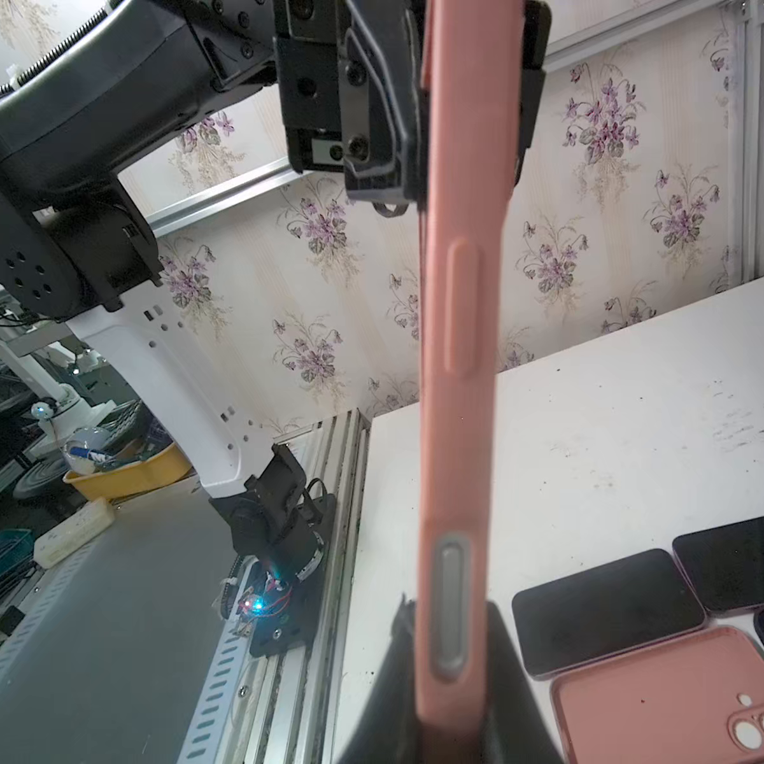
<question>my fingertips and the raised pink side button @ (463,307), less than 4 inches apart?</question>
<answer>yes</answer>
